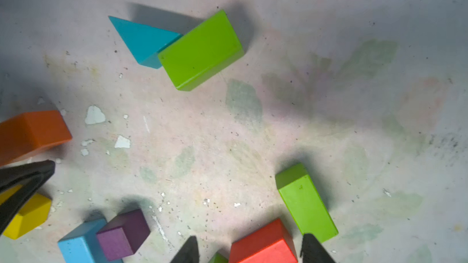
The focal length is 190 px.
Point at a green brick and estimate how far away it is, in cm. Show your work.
Location: (208, 48)
Endpoints: (168, 75), (234, 31)
Size in the image = √((234 − 168)² + (75 − 31)²) = 79 px
Physical size ≈ 6.0 cm
Distance = focal length × physical size / size in the image = 190 × 6.0 / 79 = 14.4 cm
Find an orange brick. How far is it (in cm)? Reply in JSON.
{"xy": [33, 131], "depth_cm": 16.5}
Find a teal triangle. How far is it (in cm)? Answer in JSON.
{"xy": [146, 40], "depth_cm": 15.0}
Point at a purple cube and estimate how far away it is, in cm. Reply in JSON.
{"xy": [123, 234], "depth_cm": 17.9}
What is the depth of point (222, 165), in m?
0.196
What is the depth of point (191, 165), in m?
0.197
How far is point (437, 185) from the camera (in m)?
0.192
